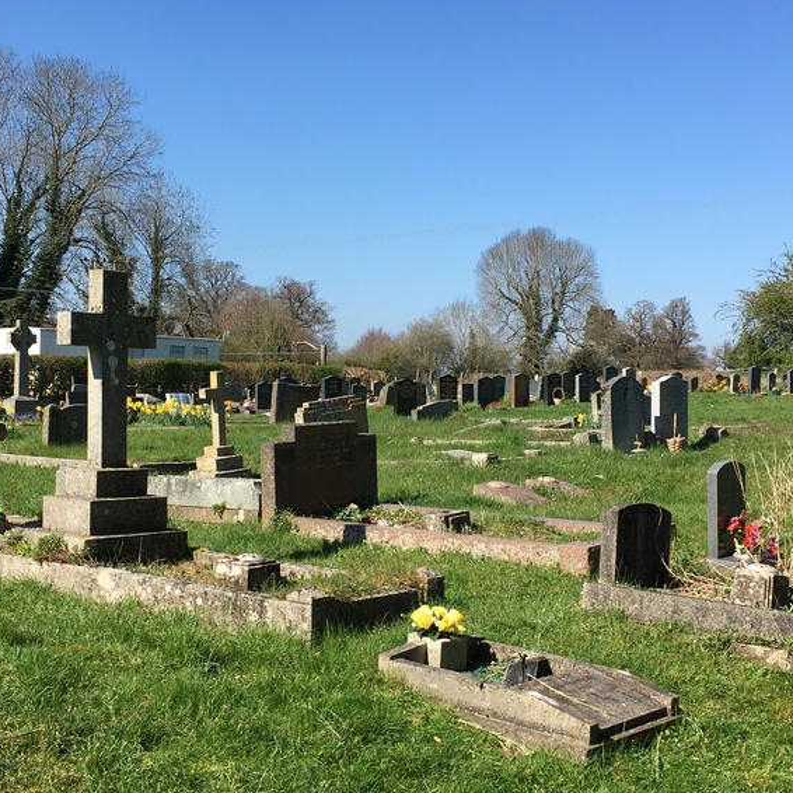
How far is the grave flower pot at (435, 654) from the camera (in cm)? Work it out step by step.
Edges: (407, 641), (470, 644)
True span ≈ 33.2 cm
Span in the image = √((470 - 407)² + (644 - 641)²) = 63 px
Focal length ≈ 970 px
Distance from the camera = focal length · true span / span in the image = 970 · 33.2 / 63 = 511.2 cm
